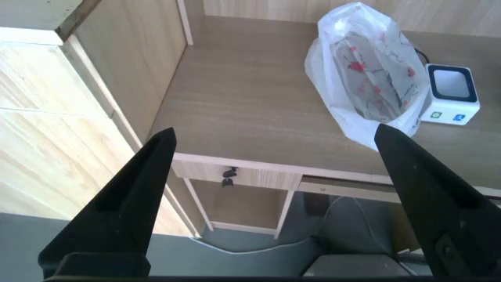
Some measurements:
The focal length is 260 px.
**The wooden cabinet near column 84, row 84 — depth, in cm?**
It's 33 cm away.

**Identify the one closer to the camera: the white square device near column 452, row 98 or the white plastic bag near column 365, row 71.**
The white square device is closer.

